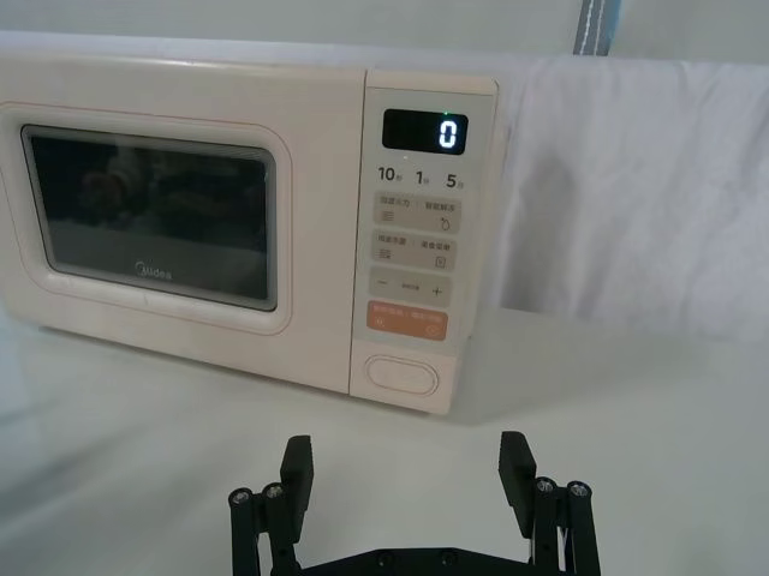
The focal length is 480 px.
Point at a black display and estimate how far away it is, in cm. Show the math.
Pixel: (439, 132)
Edges: (384, 128), (465, 134)
Span in pixels = √((465 - 384)² + (134 - 128)²) = 81 px
Physical span ≈ 5.1 cm
Depth = focal length · physical span / span in pixels = 480 · 5.1 / 81 = 30.2 cm
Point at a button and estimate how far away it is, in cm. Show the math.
Pixel: (399, 375)
Edges: (366, 369), (438, 381)
Span in pixels = √((438 - 366)² + (381 - 369)²) = 73 px
Physical span ≈ 5.6 cm
Depth = focal length · physical span / span in pixels = 480 · 5.6 / 73 = 36.8 cm
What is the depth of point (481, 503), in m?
0.306
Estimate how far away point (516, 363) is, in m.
0.472
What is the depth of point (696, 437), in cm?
38.4
